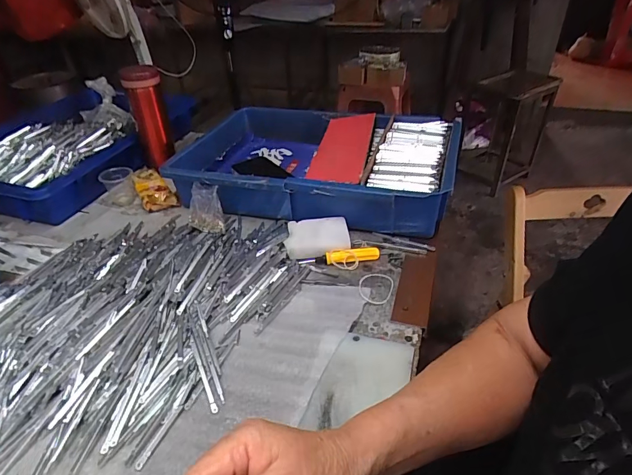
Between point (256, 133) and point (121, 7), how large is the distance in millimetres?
1116

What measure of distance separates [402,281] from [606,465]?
0.283 metres

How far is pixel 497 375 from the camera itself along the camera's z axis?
1.017ft

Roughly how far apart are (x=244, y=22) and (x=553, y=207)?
1.390 meters

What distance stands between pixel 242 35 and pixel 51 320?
158.0 cm

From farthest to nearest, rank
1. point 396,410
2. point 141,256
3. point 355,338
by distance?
point 141,256, point 355,338, point 396,410

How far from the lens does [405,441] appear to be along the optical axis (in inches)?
10.76

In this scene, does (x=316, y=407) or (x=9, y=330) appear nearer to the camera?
(x=316, y=407)

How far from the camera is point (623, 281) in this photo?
0.872 ft

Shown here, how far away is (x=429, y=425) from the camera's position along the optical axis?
0.938 ft

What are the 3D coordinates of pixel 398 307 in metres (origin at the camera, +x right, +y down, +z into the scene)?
(0.092, 0.077, 0.451)

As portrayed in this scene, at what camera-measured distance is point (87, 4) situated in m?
1.514

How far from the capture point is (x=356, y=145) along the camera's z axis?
2.260 ft

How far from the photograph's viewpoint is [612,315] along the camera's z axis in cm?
26.1

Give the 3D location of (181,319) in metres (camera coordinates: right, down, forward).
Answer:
(-0.145, 0.088, 0.439)

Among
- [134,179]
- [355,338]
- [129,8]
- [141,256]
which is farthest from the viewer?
[129,8]

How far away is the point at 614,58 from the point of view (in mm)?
2182

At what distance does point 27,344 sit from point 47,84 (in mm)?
2167

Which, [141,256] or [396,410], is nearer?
[396,410]

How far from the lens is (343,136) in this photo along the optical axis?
0.686m

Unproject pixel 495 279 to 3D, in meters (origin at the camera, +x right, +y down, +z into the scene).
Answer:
(0.571, 0.135, 1.295)

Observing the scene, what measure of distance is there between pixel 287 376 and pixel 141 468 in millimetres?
139

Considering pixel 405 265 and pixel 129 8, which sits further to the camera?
pixel 129 8
